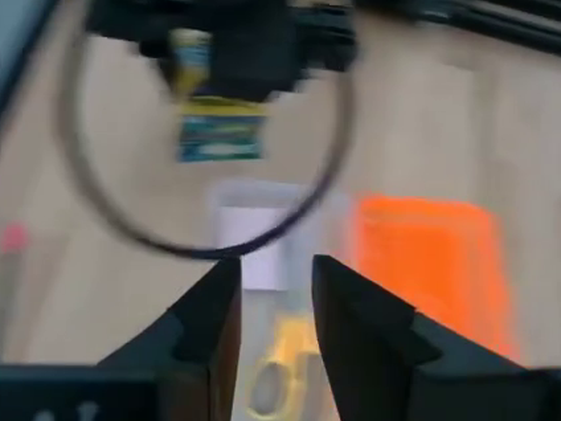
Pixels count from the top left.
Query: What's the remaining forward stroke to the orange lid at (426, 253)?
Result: Around 28.1 cm.
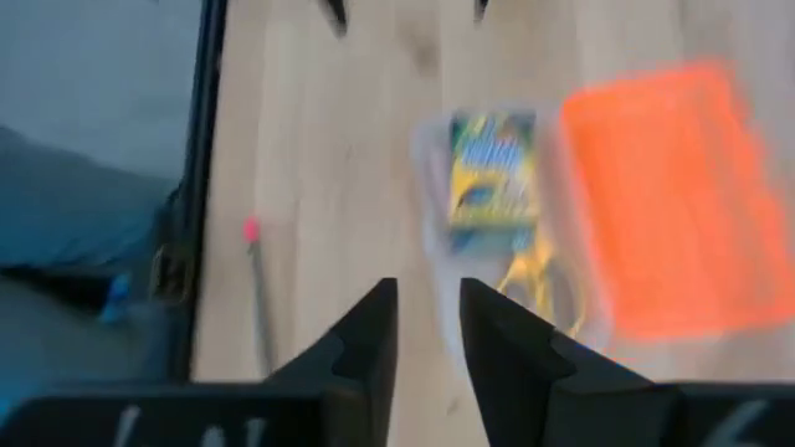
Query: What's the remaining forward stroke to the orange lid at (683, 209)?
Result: Around 24.2 cm.
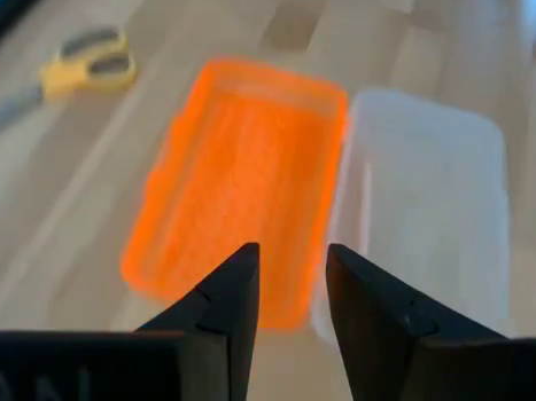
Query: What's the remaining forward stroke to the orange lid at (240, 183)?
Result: Around 21.1 cm.
